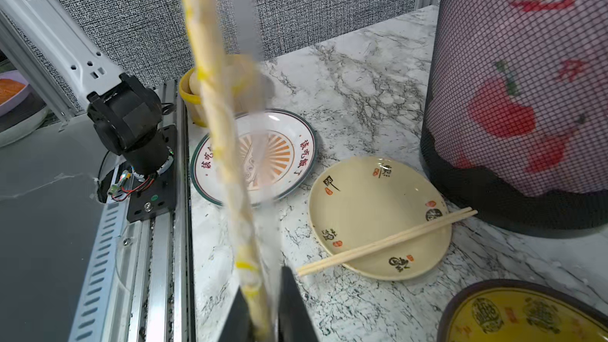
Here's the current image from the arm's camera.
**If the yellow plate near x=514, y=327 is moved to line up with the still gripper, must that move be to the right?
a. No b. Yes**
a. No

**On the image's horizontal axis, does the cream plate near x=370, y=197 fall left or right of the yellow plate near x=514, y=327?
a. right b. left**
b. left

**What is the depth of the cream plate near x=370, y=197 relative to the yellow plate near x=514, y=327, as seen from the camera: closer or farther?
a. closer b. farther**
b. farther

